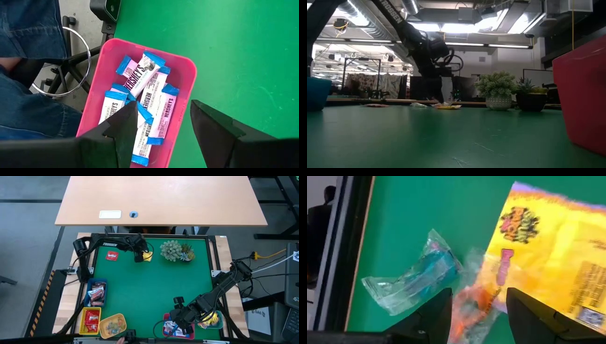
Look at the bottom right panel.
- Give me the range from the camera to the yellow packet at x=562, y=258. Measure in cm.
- 11.7 cm, roughly.
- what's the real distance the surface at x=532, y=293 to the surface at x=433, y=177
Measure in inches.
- ~4.9 in
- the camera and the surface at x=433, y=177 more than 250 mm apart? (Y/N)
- N
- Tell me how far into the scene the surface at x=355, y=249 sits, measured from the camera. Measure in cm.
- 17.4 cm.
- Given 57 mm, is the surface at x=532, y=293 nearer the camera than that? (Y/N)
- N
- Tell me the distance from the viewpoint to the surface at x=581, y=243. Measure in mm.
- Estimated at 115 mm.
